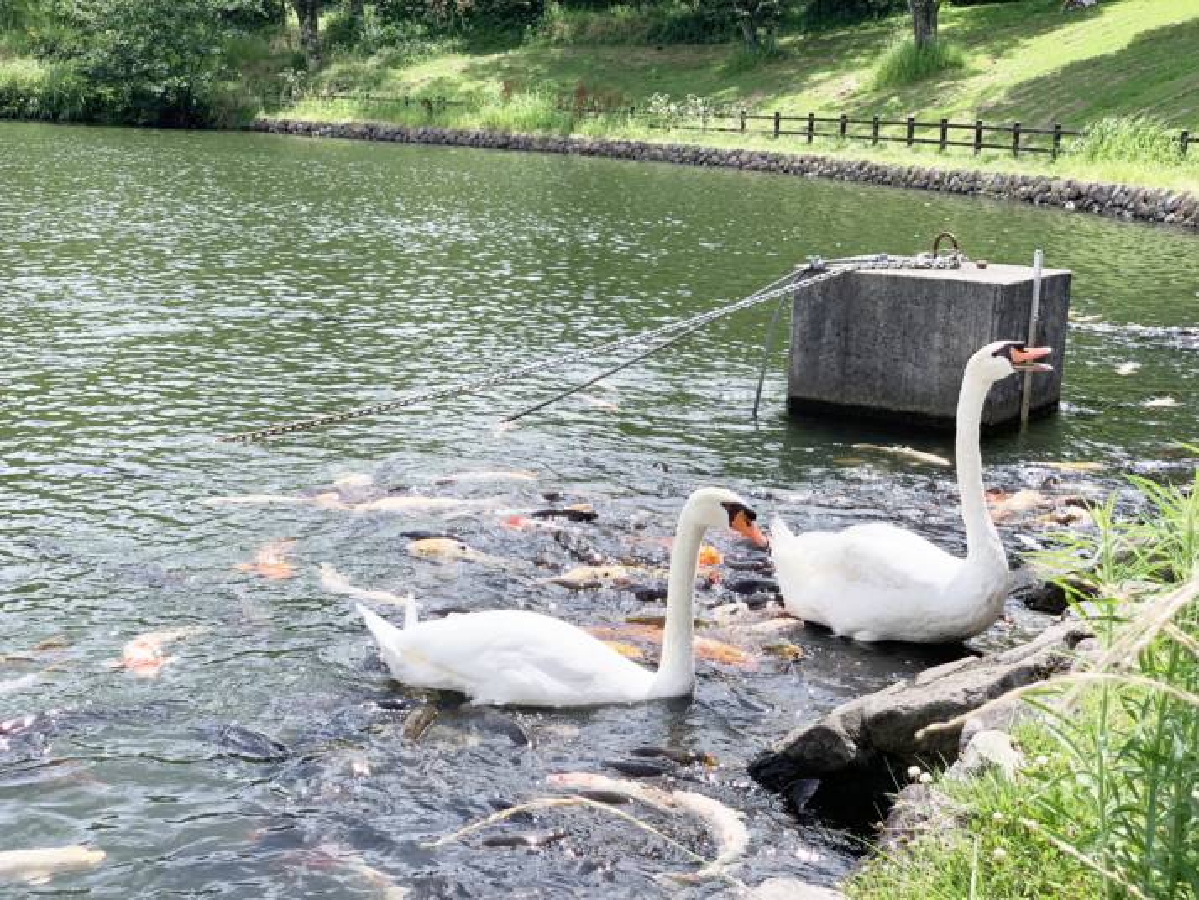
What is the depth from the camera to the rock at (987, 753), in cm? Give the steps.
Opposite edges: (954, 763), (1024, 764)
Actual size across the view ≈ 31.1 cm
Apparent size = sqrt((1024 - 954)^2 + (764 - 763)^2) = 70 px
Focal length ≈ 1540 px
Distance = focal length * actual size / apparent size = 1540 * 31.1 / 70 = 684.2 cm
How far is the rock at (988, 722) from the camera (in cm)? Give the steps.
Opposite edges: (960, 732), (1018, 708)
Actual size across the view ≈ 30.7 cm
Apparent size = sqrt((1018 - 960)^2 + (732 - 708)^2) = 63 px
Distance = focal length * actual size / apparent size = 1540 * 30.7 / 63 = 750.4 cm
